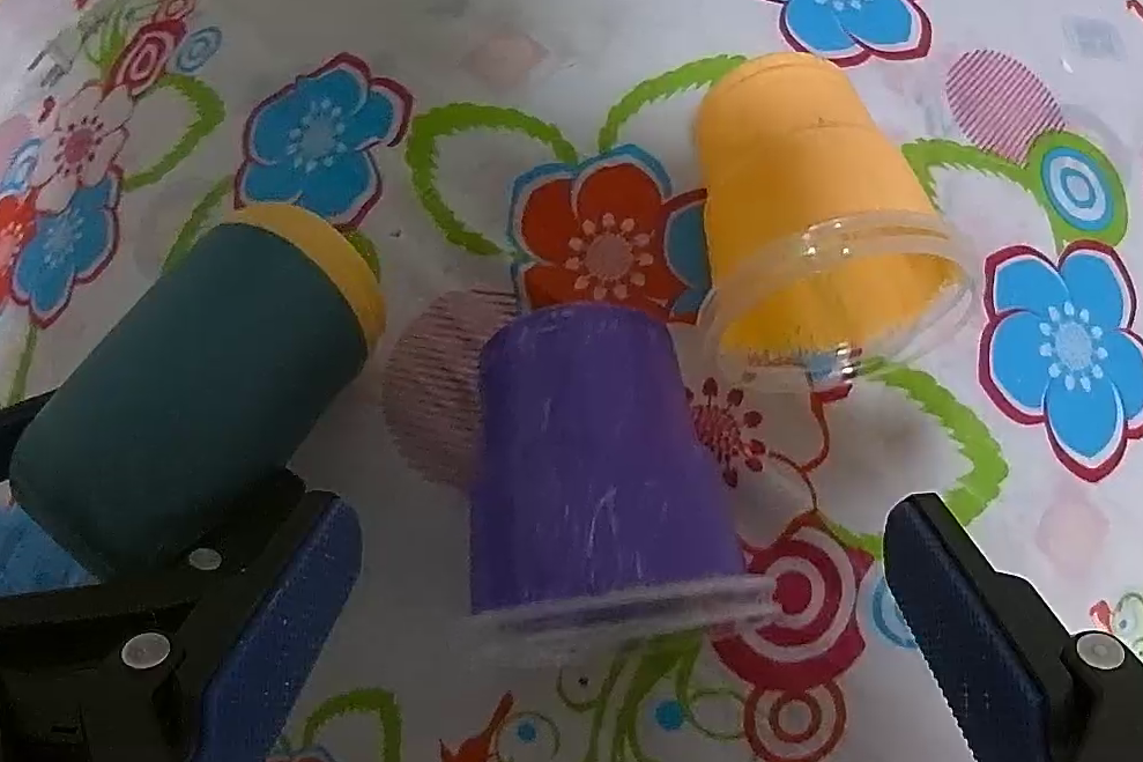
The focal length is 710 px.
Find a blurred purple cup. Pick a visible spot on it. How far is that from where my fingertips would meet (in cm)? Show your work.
Where the fingertips would meet: pixel (627, 502), depth ≈ 12.9 cm
Blurred purple cup: pixel (599, 465), depth ≈ 14.6 cm
Ahead = object depth − fingertip depth = 14.6 − 12.9 = 1.7 cm
Right of the fingertips ≈ -0.6 cm
Down from the fingertips ≈ -0.3 cm
Distance = √(ahead² + right² + down²) = √(1.7² + (-0.6)² + (-0.3)²) = 1.8 cm
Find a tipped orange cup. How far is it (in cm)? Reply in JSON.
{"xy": [813, 222], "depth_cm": 15.7}
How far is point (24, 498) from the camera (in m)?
0.13
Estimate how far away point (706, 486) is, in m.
0.15
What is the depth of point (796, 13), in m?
0.26
